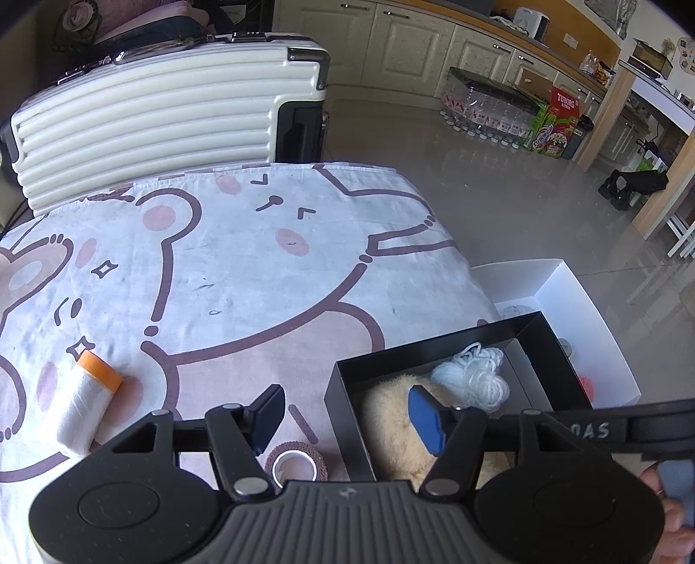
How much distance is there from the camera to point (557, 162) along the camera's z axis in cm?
124.3

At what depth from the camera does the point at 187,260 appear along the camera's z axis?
1.023 ft

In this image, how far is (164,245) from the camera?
31.8 centimetres

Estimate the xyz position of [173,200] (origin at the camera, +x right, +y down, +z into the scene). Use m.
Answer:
(-0.224, -0.151, 0.356)

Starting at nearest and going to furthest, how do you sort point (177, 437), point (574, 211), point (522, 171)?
point (177, 437) < point (574, 211) < point (522, 171)

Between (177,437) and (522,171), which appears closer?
(177,437)

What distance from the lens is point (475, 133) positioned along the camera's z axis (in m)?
1.10

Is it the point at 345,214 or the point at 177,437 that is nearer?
the point at 177,437

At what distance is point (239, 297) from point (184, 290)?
0.06 metres

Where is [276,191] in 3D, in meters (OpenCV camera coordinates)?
(-0.091, -0.165, 0.393)

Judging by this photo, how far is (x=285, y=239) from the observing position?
34.9 cm

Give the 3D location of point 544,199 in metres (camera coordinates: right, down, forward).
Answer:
(0.694, -0.414, 0.930)

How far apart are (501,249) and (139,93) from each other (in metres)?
0.77

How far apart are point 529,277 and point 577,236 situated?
0.54 m

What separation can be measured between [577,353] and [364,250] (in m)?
0.48

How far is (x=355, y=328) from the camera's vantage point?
11.74 inches

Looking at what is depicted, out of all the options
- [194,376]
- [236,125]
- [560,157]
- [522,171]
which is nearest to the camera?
[194,376]

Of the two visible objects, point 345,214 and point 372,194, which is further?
point 372,194

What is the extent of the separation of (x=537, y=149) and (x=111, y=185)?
1627 millimetres

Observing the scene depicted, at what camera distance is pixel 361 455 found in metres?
0.18

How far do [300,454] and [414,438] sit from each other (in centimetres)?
8.0

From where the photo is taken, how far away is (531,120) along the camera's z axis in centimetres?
104.2

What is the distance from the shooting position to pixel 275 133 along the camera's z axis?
15.47 inches
